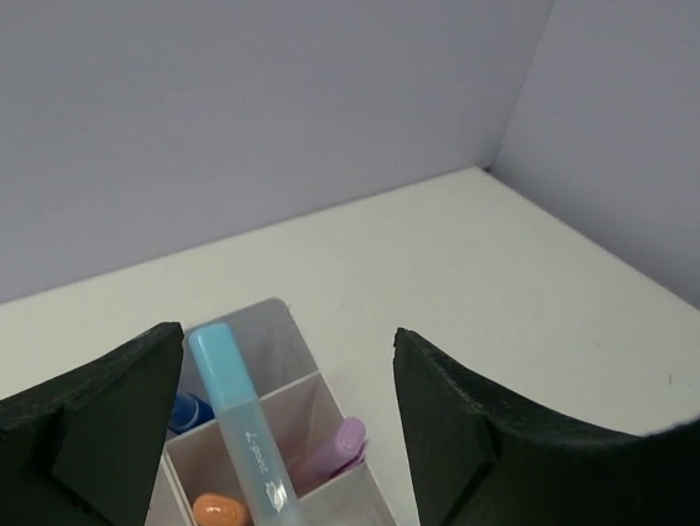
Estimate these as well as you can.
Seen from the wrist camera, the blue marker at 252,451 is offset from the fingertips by 1.9 cm to the left.
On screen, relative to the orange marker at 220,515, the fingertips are higher.
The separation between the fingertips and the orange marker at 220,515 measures 11.3 cm.
